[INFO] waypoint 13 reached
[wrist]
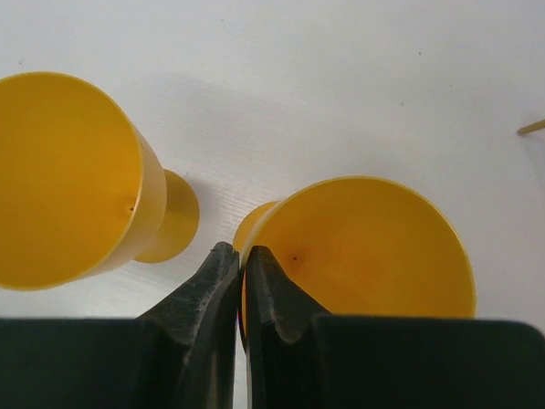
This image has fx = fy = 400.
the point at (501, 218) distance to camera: 12.4 inches
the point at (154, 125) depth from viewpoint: 12.1 inches
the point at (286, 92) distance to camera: 12.4 inches
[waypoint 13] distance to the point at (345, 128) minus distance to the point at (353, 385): 11.1 inches
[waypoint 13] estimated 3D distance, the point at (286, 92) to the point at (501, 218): 7.7 inches
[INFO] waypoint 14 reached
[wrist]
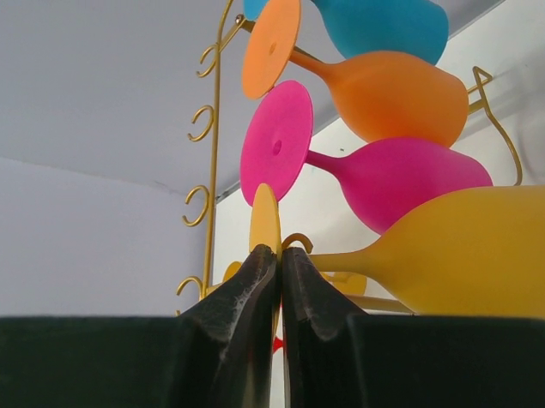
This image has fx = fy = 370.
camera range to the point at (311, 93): 26.9 inches
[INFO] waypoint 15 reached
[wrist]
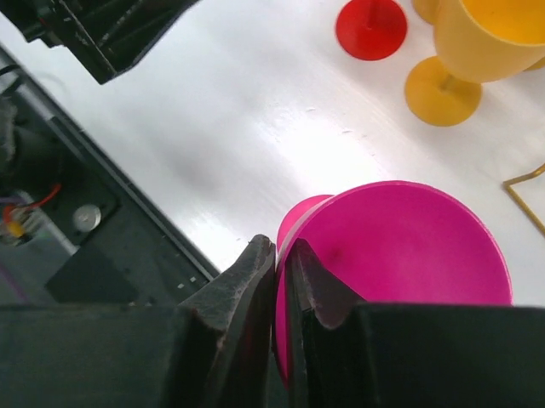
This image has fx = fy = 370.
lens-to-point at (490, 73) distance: 9.4 inches
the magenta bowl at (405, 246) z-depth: 6.2 inches
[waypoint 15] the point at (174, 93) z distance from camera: 16.1 inches
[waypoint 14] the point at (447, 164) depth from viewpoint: 9.8 inches
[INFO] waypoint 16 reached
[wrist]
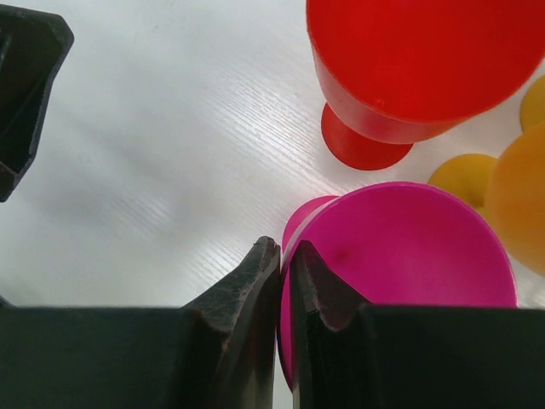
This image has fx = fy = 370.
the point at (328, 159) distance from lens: 11.3 inches
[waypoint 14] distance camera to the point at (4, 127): 30.6 inches
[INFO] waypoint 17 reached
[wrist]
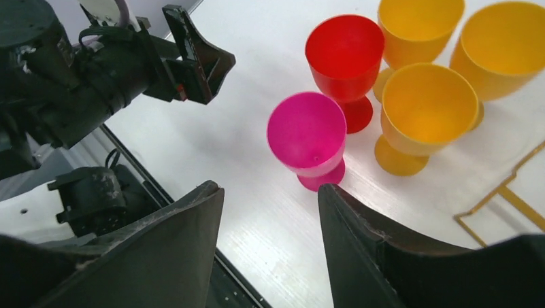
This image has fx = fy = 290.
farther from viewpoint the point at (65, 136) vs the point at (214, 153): the point at (214, 153)
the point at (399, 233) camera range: 3.2 inches
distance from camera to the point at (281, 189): 18.0 inches
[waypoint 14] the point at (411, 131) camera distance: 10.7 inches
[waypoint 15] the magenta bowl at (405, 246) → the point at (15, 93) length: 18.9 inches
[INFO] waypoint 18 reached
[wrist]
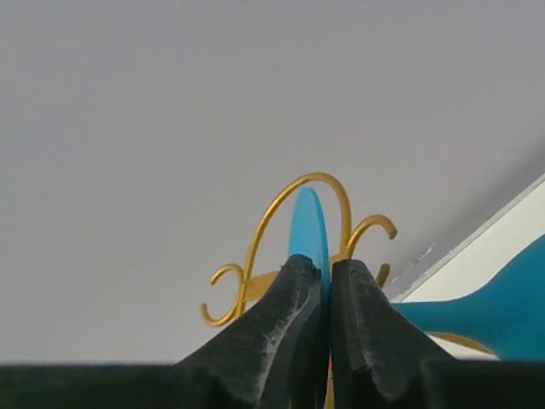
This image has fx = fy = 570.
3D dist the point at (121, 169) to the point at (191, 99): 4.0 inches
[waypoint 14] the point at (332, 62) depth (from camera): 23.8 inches
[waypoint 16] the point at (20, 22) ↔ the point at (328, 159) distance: 8.1 inches
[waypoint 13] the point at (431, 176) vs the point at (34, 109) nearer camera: the point at (34, 109)
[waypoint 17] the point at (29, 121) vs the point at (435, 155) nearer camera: the point at (29, 121)
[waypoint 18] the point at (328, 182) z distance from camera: 21.9 inches
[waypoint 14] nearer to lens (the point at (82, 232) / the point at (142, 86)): the point at (142, 86)
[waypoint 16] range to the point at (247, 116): 11.6 inches
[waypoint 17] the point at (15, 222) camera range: 13.4 inches
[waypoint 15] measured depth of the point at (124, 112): 16.4 inches
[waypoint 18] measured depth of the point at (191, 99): 19.0 inches
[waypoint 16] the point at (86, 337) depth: 1.3 inches
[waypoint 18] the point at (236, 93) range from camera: 19.0 inches
